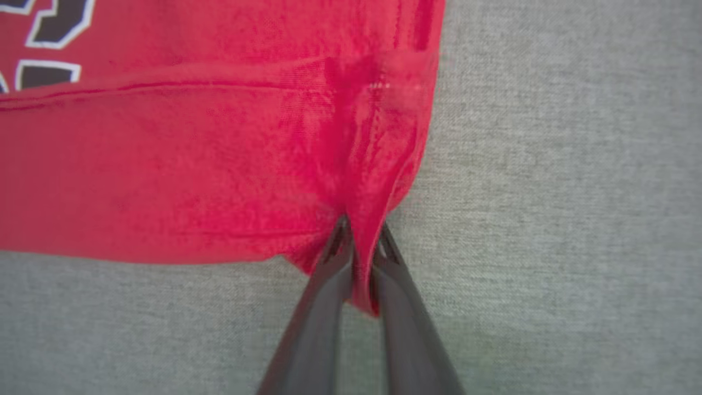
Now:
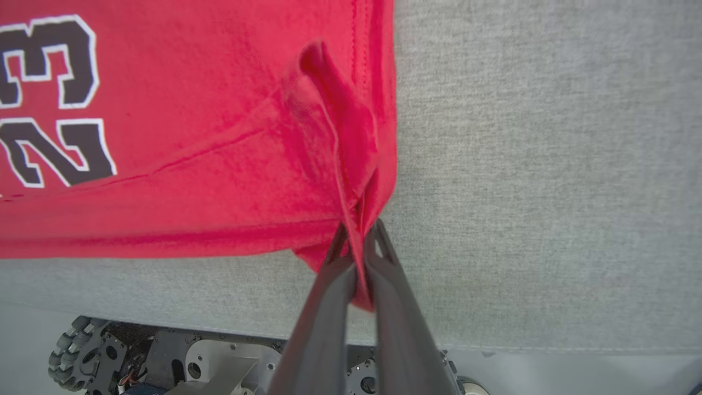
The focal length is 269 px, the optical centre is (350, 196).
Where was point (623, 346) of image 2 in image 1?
out of view
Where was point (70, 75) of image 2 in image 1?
moved
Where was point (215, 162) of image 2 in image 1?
moved
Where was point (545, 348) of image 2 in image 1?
out of view
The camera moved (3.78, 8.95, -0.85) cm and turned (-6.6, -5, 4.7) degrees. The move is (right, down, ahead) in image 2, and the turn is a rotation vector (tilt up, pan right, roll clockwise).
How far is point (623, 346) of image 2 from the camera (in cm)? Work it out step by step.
In image 1: out of view, so can't triangulate
Depth ≈ 11.6 cm
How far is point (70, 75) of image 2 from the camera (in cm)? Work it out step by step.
In image 1: it moved, so can't triangulate
Depth ≈ 12.5 cm
